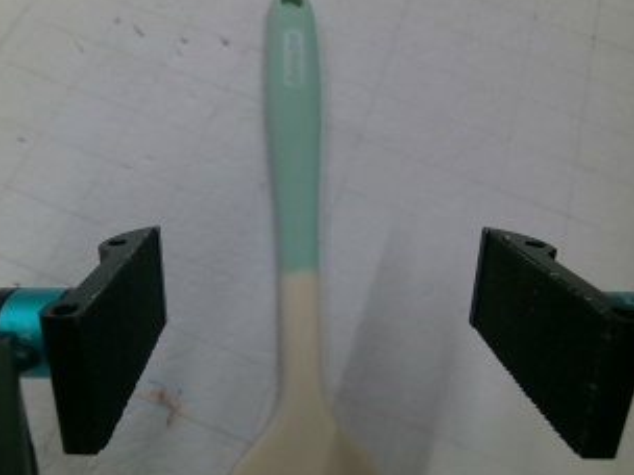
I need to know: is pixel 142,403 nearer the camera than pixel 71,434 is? No.
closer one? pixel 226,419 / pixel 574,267 pixel 226,419
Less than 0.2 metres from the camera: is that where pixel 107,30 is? Yes.
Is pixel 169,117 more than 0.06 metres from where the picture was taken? Yes.
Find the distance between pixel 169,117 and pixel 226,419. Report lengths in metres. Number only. 0.094
